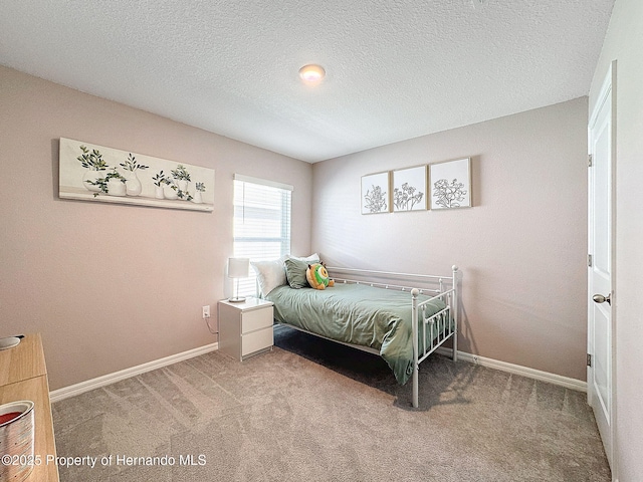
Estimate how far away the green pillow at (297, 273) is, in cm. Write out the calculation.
Opposite edges: (296, 258), (296, 289)
Physical size ≈ 35.8 cm
Size in the image = 289 - 258 = 31 px
Focal length ≈ 290 px
Depth = focal length * physical size / size in the image = 290 * 35.8 / 31 = 334.9 cm
